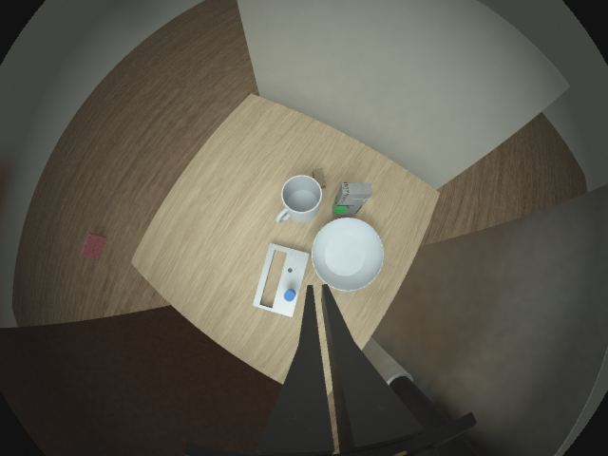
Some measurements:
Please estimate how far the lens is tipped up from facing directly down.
11°.

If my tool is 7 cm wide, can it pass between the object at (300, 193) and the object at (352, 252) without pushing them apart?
No.

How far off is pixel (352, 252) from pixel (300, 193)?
21 cm.

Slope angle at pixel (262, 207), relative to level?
0°.

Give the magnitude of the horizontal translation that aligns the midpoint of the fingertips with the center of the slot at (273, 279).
9 cm.

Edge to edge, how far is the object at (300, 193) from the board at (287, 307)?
5 cm.

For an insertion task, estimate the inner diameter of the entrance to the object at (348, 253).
17 cm.

